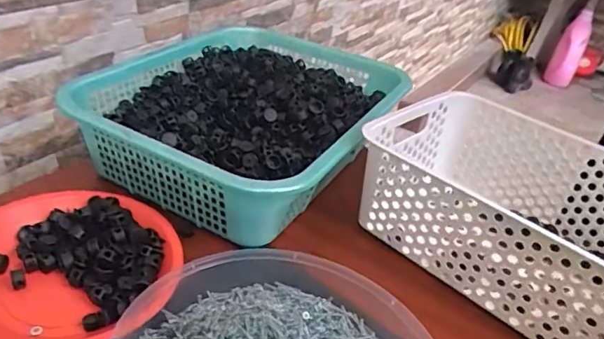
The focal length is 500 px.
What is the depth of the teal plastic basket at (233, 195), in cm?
62.5
